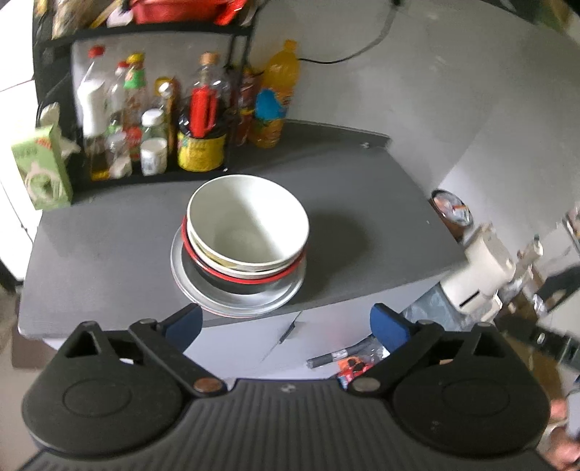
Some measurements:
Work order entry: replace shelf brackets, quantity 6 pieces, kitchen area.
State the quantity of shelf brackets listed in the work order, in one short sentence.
The work order lists 6 pieces.
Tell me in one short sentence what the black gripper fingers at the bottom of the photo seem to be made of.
They seem to be made of black plastic.
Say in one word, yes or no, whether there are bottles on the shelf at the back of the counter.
Yes
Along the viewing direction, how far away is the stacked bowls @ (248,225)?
40.5 cm, roughly.
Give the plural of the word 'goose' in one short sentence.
The plural of 'goose' is 'geese'.
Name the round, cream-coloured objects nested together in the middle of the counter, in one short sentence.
They are a stack of bowls.
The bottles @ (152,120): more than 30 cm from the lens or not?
yes
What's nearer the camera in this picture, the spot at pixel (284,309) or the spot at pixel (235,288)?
It looks like the spot at pixel (235,288) is nearer.
